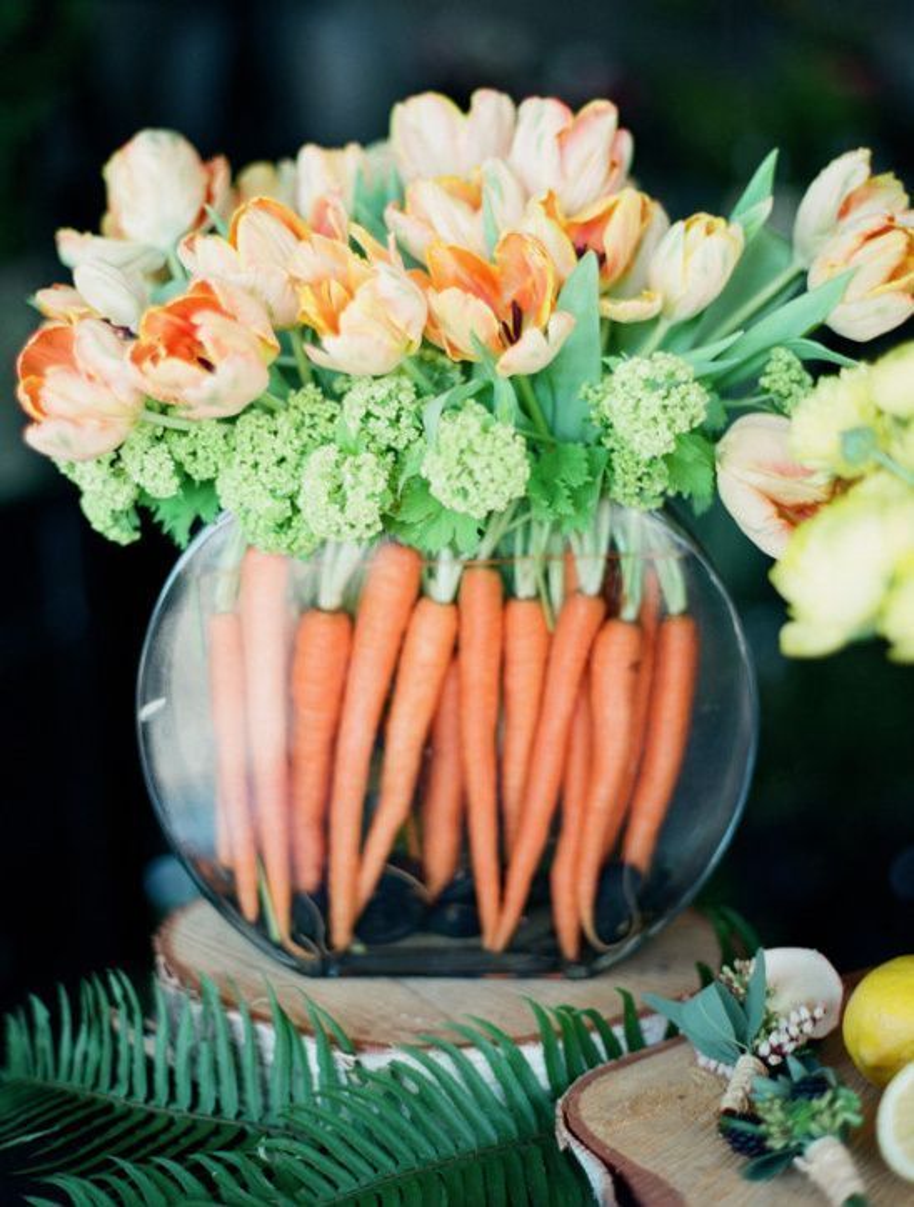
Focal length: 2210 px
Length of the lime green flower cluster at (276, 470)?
0.065 m
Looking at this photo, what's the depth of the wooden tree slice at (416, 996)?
0.996 m
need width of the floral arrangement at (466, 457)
0.363 m
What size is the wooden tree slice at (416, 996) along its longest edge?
0.244 m
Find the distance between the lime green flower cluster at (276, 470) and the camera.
0.894 m
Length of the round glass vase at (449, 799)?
0.268 m
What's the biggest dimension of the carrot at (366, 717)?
0.173 m
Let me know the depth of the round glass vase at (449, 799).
0.961 m
